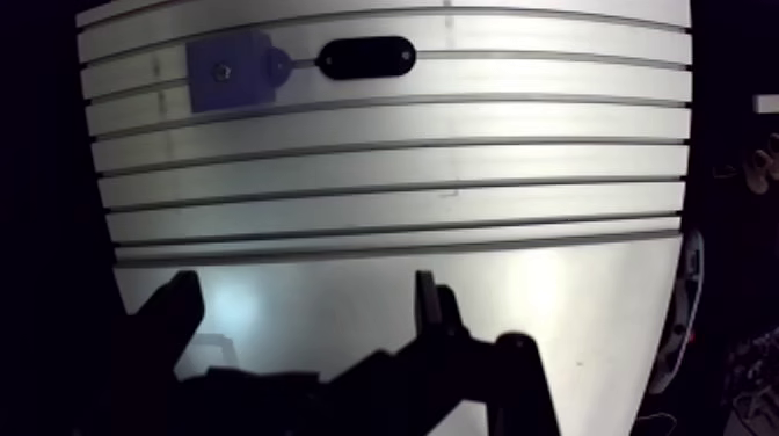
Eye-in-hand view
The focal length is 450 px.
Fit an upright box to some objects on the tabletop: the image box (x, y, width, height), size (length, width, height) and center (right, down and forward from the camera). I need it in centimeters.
- purple plastic block: [187, 29, 105, 83], [9.5, 7.5, 7.4], [-15.5, -15.6, 43.4] cm

